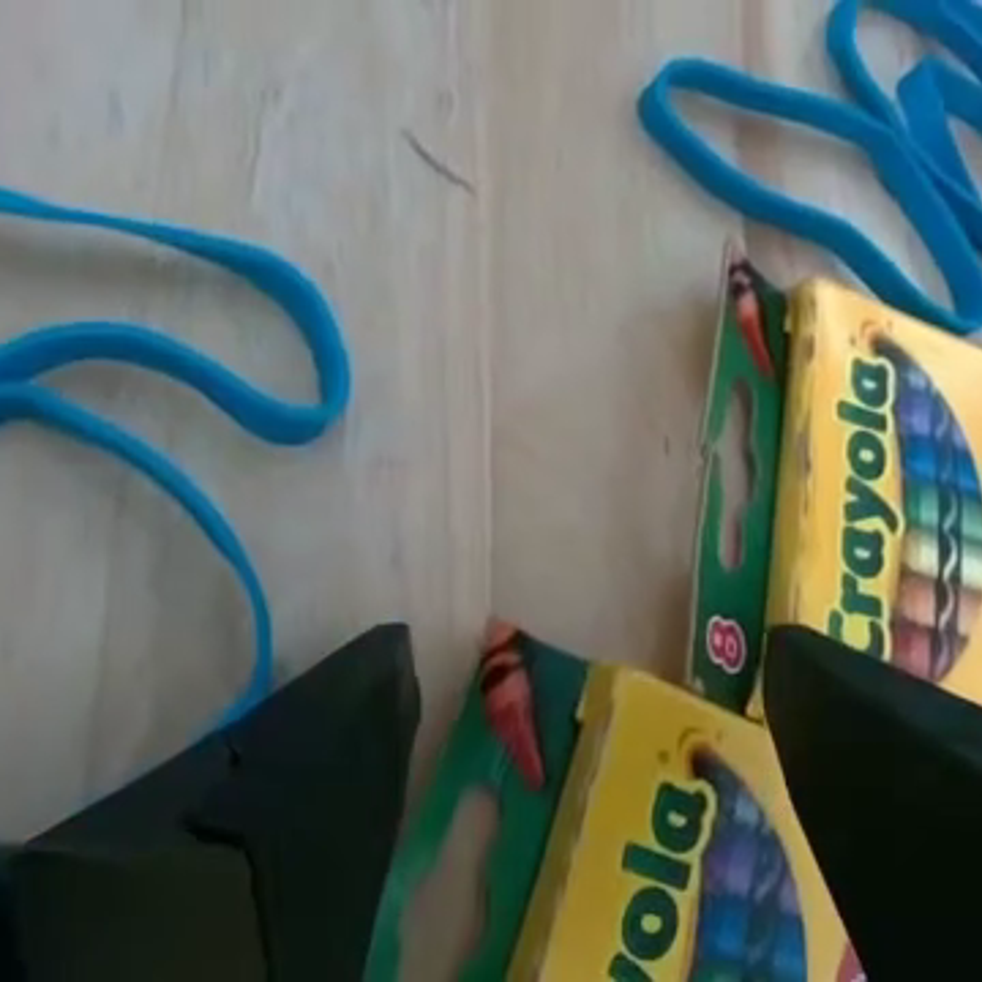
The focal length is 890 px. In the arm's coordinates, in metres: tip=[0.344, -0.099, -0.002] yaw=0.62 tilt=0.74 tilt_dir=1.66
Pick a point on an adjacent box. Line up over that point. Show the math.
Adjacent box: at (972, 544)
Spot straight below the gripper: (587, 654)
Offset right in the picture: about 0.066 m
Offset up in the picture: about 0.020 m
Picture right, in the arm's axes = (cos(yaw), sin(yaw)) = (cos(0.62), sin(0.62)) = (0.814, 0.581)
Picture up, in the arm's axes = (-sin(yaw), cos(yaw)) = (-0.581, 0.814)
Move = offset right * picture right + offset up * picture up = 0.066 * (0.814, 0.581) + 0.020 * (-0.581, 0.814) = (0.042, 0.055) m
Target = tip + move = (0.344, -0.099) + (0.042, 0.055) = (0.386, -0.044) m
Length of the move = sqrt(0.042^2 + 0.055^2) = 0.069 m
Lined up before moving (within 0.02 m)? 0.069 >= 0.02, so no
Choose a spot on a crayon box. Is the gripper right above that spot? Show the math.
Crayon box: at (647, 844)
Spot straight below the gripper: (587, 654)
Offset right in the picture: about 0.006 m
Offset up in the picture: about -0.021 m
Picture right, in the arm's axes = (cos(yaw), sin(yaw)) = (cos(0.62), sin(0.62)) = (0.814, 0.581)
Picture up, in the arm's axes = (-sin(yaw), cos(yaw)) = (-0.581, 0.814)
Move = offset right * picture right + offset up * picture up = 0.006 * (0.814, 0.581) + (-0.021) * (-0.581, 0.814) = (0.017, -0.014) m
Target = tip + move = (0.344, -0.099) + (0.017, -0.014) = (0.361, -0.113) m
Length of the move = sqrt(0.017^2 + (-0.014)^2) = 0.022 m
Lined up (within 0.02 m)? 0.022 >= 0.02, so no
